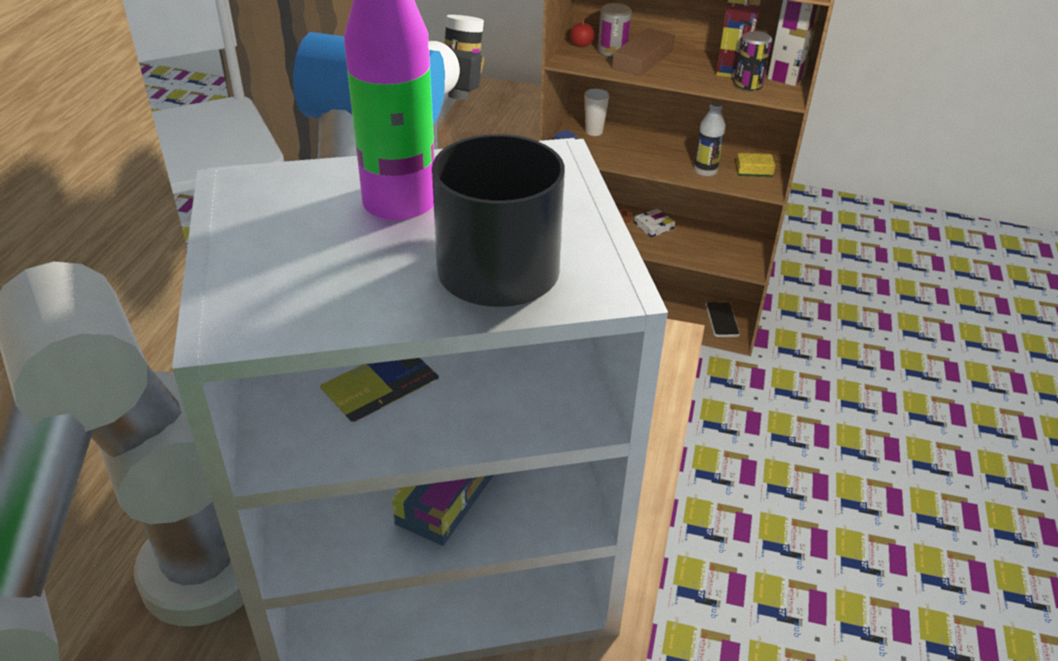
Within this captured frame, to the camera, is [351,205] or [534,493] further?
[534,493]

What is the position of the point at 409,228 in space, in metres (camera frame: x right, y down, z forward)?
(-0.093, -0.080, 0.737)

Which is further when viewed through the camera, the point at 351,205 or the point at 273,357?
the point at 351,205

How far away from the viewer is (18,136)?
1077mm

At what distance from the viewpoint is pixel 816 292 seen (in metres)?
2.84

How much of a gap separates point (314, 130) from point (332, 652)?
2361 millimetres

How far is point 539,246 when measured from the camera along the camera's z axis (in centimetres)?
64.4

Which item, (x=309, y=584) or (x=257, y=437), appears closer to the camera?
(x=257, y=437)

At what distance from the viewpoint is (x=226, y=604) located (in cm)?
92.2

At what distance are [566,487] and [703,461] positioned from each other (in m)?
1.50

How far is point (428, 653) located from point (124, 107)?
2.716ft

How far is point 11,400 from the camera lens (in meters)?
0.71

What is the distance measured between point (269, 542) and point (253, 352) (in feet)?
0.89

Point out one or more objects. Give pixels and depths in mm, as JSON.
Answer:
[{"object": "card", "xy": [377, 385], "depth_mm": 790}]

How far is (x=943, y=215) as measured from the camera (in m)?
3.17

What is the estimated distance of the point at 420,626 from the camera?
3.002 ft

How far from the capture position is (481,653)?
90.4 cm

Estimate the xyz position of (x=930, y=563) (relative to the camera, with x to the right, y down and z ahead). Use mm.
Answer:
(891, 517, 2100)
